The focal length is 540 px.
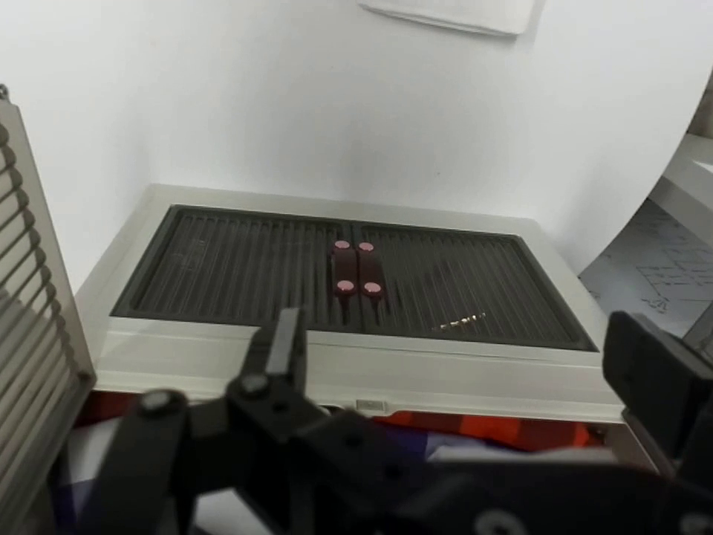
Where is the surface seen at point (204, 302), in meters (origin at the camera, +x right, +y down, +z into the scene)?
(-0.125, 0.029, 0.449)

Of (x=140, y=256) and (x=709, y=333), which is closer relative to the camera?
(x=709, y=333)

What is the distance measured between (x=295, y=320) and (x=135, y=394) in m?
0.262

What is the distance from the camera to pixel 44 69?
1.833 ft

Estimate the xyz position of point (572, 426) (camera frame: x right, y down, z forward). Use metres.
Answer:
(0.161, 0.119, 0.408)

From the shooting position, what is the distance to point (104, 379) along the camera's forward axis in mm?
361

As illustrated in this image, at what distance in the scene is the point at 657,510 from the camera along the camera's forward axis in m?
0.083

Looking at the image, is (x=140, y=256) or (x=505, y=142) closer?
(x=140, y=256)

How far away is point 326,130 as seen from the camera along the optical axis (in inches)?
23.75

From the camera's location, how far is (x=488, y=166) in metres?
0.641

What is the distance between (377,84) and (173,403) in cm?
52.6

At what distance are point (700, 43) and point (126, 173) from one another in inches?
25.40

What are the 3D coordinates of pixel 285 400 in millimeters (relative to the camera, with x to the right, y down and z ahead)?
(-14, 27, 111)

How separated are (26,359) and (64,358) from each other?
4.0 cm

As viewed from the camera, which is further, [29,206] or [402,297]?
[402,297]

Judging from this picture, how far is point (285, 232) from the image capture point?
57.6 centimetres

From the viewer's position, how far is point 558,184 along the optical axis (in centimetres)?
66.3

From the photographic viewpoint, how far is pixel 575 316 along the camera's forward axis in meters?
0.499

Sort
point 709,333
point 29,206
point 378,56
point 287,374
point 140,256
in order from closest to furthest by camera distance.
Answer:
point 287,374 → point 29,206 → point 709,333 → point 140,256 → point 378,56

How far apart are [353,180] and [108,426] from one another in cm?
38.9

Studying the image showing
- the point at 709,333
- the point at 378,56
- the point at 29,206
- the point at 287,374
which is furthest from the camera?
the point at 378,56

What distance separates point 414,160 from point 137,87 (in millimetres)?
310

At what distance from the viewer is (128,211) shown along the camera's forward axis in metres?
0.642
